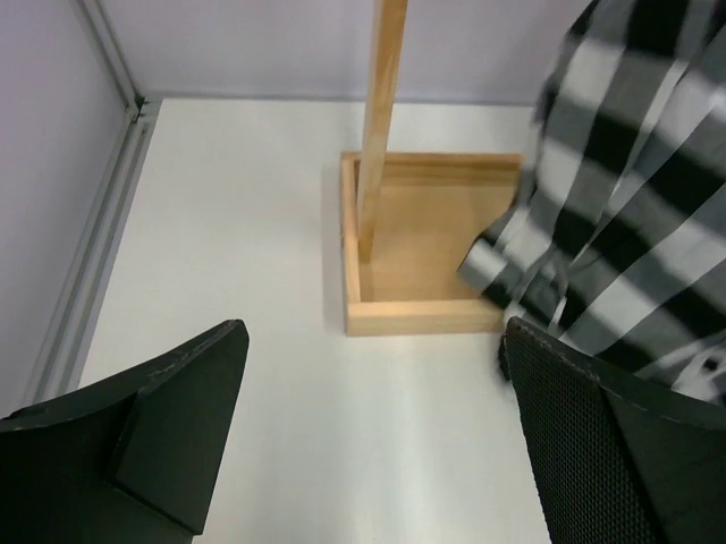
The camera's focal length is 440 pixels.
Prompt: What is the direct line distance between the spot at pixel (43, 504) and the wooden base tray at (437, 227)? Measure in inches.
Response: 21.1 inches

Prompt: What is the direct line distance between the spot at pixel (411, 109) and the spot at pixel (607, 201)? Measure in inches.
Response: 17.4 inches

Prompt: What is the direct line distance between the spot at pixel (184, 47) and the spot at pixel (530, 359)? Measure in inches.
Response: 28.0 inches

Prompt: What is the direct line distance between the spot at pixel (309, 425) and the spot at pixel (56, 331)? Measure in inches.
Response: 12.3 inches

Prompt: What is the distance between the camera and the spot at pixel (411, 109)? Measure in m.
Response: 0.710 metres

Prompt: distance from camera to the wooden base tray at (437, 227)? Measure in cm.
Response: 57.4 centimetres

